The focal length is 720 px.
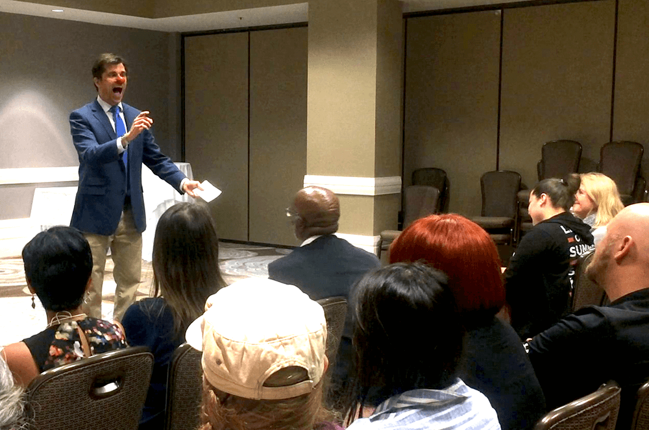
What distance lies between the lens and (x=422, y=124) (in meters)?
7.73

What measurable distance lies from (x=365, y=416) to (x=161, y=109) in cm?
848

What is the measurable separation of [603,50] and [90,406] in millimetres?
6235

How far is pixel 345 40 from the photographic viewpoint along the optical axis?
261 inches

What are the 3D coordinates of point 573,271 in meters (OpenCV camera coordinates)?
(1.12, 0.25, 3.22)

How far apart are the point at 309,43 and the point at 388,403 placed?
19.5 ft

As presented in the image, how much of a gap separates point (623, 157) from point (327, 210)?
4364 mm

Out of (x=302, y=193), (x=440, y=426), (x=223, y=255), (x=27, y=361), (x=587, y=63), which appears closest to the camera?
(x=440, y=426)

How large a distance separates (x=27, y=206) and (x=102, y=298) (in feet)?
8.86

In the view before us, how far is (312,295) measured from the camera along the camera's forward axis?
8.61 feet

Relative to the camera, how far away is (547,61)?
22.8ft

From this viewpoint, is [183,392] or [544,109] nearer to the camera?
[183,392]

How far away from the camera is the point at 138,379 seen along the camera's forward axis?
173 centimetres

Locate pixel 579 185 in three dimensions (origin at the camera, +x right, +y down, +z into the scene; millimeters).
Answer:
(1447, -170, 4082)

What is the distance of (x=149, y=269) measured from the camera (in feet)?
23.3

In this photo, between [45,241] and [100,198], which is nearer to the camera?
[45,241]

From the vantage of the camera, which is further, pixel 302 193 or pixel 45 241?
pixel 302 193

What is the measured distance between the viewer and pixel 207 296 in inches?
87.0

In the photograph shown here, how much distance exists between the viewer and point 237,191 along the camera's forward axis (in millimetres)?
9031

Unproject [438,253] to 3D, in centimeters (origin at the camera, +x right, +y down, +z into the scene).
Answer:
(28, 10, 176)

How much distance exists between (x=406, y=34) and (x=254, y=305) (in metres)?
7.05

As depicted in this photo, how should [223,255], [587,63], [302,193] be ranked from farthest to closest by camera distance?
[223,255] > [587,63] > [302,193]

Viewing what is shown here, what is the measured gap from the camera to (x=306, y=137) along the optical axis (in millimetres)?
8414
